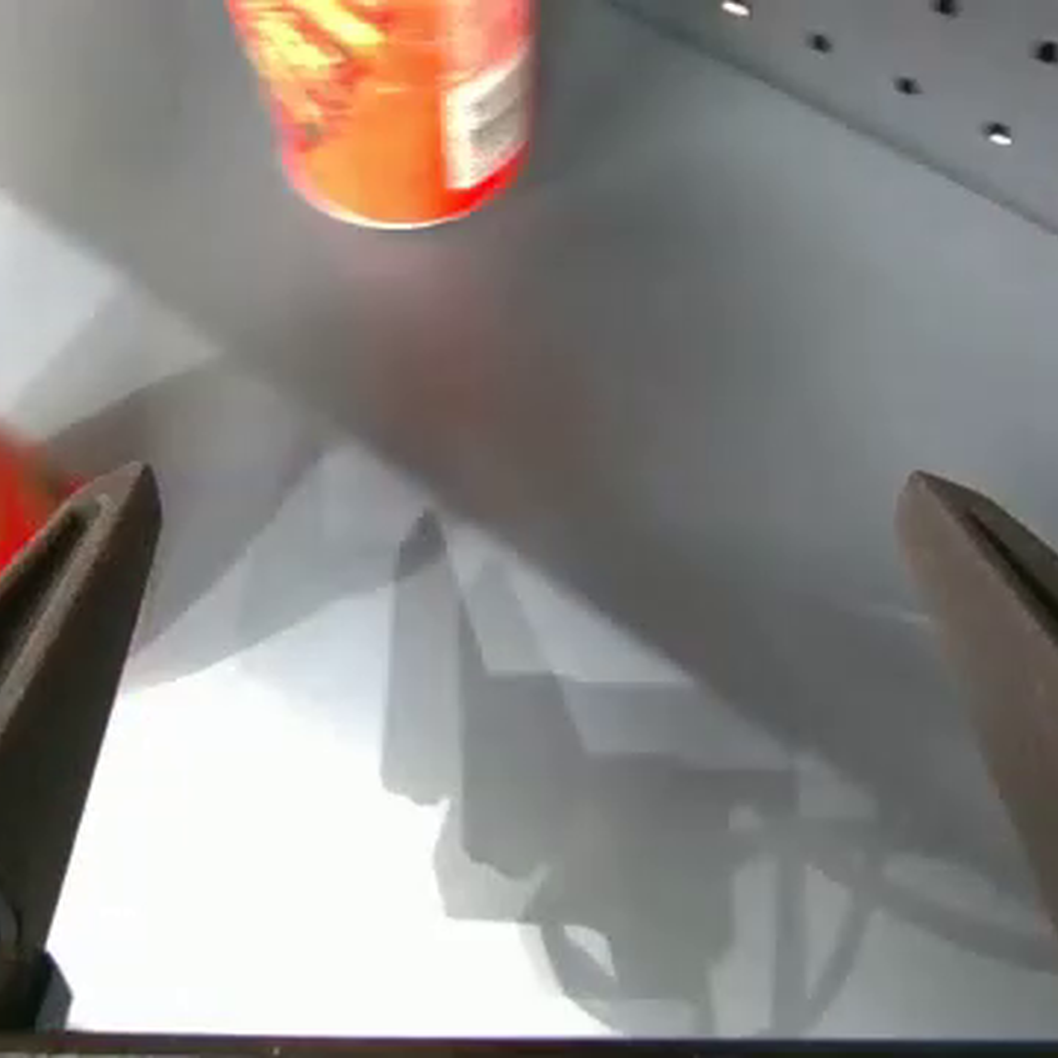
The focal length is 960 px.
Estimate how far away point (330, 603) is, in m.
0.239
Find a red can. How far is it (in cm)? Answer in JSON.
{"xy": [395, 74], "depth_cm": 21.8}
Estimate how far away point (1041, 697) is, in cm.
9.2
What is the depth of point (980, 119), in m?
0.240
